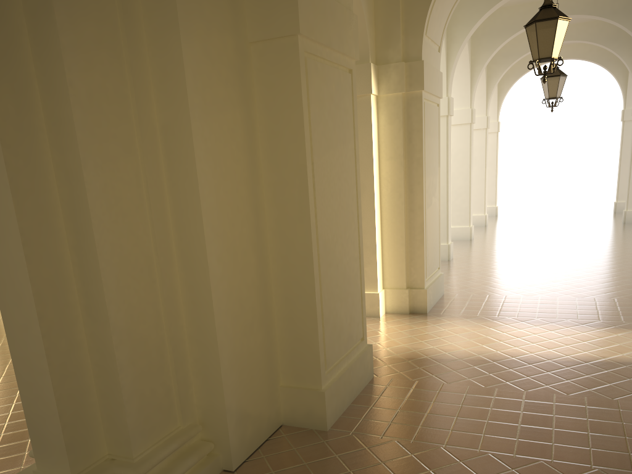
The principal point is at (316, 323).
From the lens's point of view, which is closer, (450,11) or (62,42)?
(62,42)

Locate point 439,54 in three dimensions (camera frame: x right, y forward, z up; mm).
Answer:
(2132, 9314, 4629)

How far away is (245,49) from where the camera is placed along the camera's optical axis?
4566 millimetres

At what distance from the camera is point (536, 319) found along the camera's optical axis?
8535 mm

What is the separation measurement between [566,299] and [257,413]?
6840mm

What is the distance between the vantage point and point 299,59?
4.50 m

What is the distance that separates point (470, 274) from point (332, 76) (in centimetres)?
793

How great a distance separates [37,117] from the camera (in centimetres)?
346

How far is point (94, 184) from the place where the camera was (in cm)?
359

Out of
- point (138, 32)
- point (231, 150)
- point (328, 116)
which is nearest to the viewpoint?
point (138, 32)

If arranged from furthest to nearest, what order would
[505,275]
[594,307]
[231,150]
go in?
1. [505,275]
2. [594,307]
3. [231,150]

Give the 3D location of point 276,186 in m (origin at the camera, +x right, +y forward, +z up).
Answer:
(-0.36, 4.90, 1.24)

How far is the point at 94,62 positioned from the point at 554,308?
26.0 ft

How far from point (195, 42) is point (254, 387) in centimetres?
286

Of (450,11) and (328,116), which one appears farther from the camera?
(450,11)

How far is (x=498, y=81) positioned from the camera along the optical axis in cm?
1946

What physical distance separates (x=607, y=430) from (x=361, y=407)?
235cm

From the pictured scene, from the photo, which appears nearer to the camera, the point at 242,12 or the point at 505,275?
the point at 242,12

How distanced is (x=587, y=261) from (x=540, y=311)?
4860mm

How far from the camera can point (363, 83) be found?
8272 millimetres

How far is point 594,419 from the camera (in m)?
5.21

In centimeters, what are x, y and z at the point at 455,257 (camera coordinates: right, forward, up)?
(374, 1448, 176)

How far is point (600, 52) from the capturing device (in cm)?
2104
